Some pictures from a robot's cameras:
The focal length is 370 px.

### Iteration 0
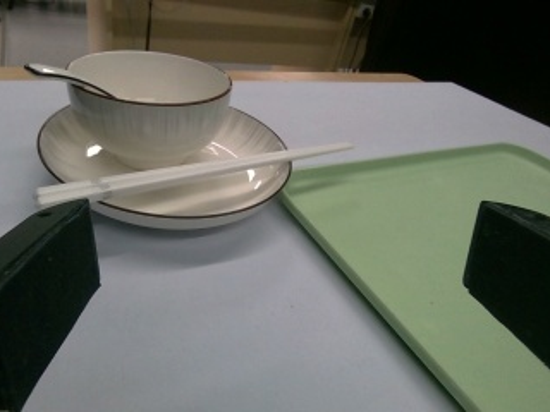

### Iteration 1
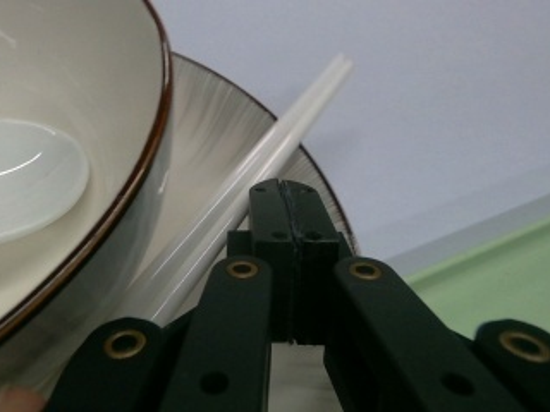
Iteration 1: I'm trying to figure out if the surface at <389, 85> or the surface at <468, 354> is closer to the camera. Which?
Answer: the surface at <468, 354>
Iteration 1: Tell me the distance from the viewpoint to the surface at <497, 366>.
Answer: 5.6 centimeters
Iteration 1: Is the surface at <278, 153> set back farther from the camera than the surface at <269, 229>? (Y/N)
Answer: Y
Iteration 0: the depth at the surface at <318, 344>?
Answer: 20.0 centimeters
